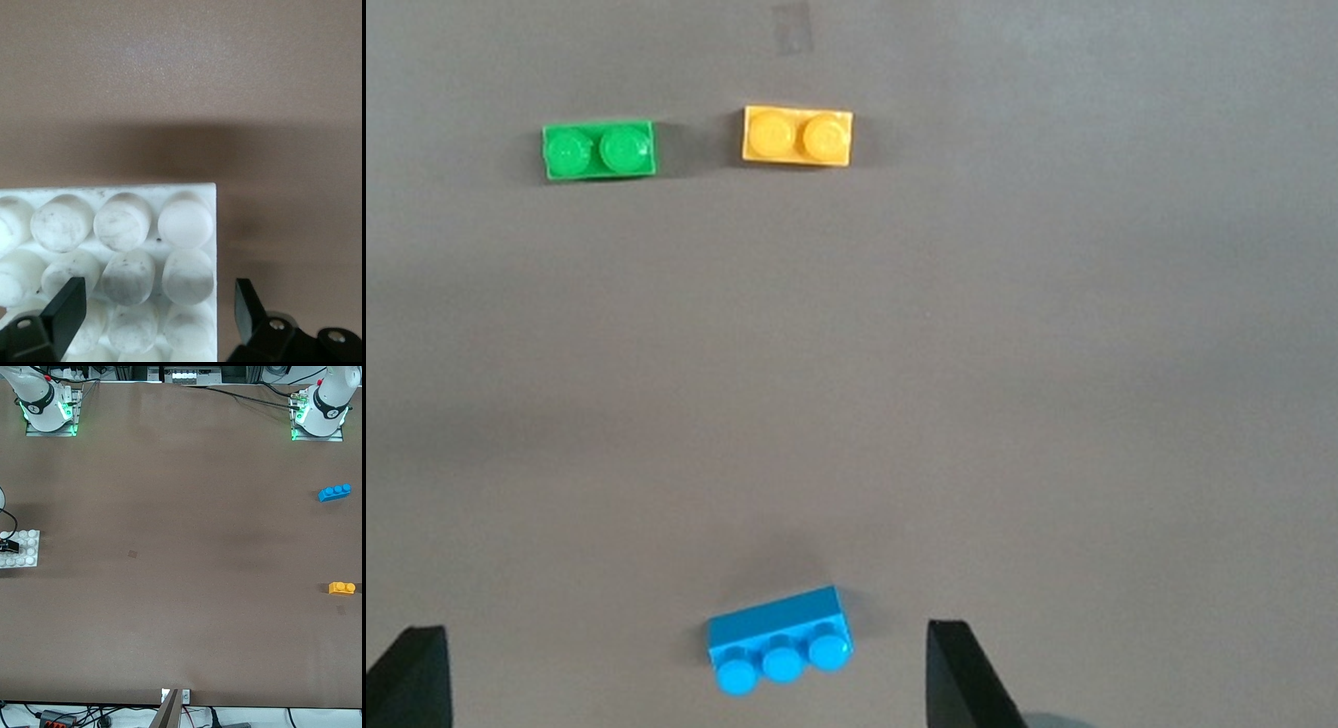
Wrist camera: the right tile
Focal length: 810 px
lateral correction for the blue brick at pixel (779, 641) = Right
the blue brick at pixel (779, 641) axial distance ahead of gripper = 14.1 in
